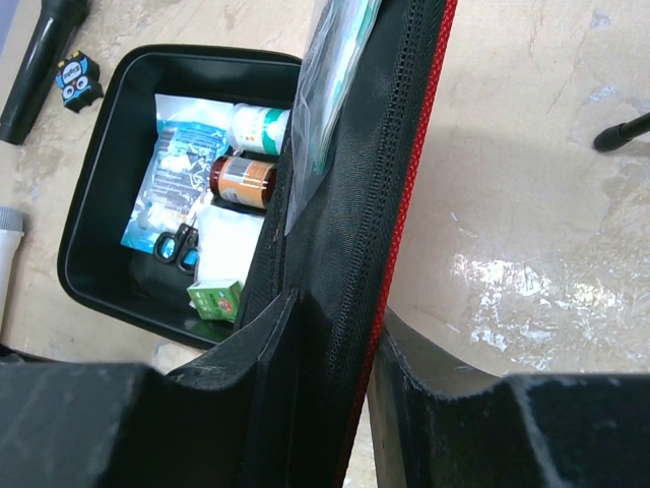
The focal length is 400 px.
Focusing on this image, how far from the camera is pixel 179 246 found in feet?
1.36

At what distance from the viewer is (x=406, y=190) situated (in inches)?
4.11

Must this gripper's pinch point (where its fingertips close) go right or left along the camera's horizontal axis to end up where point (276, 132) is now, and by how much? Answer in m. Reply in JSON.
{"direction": "left", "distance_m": 0.050}

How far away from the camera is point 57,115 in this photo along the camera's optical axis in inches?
20.77

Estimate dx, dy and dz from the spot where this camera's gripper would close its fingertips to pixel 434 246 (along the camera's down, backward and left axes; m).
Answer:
(-0.021, -0.211, -0.092)

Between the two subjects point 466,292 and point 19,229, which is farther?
point 19,229

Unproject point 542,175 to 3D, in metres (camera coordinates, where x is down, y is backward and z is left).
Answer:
(-0.065, -0.342, -0.181)

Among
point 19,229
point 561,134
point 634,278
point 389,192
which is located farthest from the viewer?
point 19,229

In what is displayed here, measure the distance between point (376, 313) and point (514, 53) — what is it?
0.36 m

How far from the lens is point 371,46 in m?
0.12

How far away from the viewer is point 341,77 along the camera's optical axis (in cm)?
12.9

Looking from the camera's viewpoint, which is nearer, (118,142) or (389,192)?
(389,192)

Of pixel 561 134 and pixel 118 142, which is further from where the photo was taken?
pixel 118 142

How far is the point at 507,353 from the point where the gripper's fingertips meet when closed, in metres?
0.24

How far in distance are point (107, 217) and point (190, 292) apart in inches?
4.88

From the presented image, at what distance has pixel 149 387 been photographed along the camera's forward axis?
37 millimetres

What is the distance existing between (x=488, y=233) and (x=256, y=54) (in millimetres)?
252

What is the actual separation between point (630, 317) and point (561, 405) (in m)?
0.35

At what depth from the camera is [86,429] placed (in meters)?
0.03

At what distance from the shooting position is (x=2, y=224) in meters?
0.48

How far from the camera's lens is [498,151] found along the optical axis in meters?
0.36

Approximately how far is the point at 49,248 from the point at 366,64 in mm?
528

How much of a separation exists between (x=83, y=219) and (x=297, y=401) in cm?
35.2

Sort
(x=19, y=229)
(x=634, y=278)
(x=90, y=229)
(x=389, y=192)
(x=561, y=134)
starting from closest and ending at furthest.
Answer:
1. (x=389, y=192)
2. (x=634, y=278)
3. (x=561, y=134)
4. (x=90, y=229)
5. (x=19, y=229)

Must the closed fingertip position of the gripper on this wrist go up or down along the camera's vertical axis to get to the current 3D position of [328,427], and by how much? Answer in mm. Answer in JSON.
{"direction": "down", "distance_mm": 31}

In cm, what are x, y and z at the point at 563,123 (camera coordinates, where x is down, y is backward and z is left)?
(-11.0, -34.4, -20.0)

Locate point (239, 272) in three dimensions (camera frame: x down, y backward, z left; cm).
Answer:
(2.1, -36.4, 8.5)
